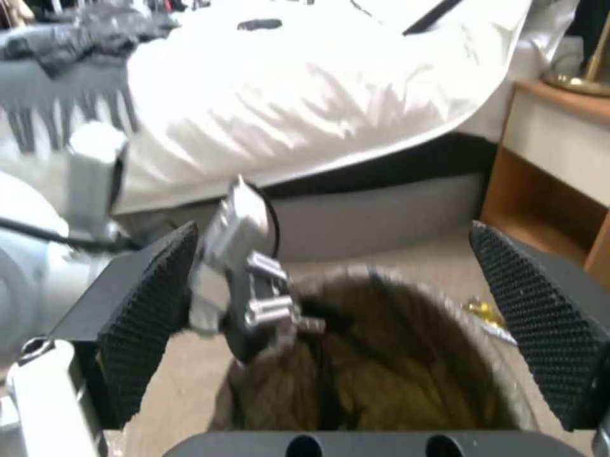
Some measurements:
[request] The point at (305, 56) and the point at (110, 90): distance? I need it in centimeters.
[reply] About 44.9 centimeters, straight-line.
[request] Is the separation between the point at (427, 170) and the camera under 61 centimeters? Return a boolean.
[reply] False
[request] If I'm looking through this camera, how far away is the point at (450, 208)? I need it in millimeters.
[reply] It's 1137 millimeters away.
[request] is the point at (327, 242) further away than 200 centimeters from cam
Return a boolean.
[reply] False
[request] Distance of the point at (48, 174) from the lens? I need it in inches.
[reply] The depth is 28.0 inches.
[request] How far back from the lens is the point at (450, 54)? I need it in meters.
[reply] The camera is 0.851 meters from the point at (450, 54).
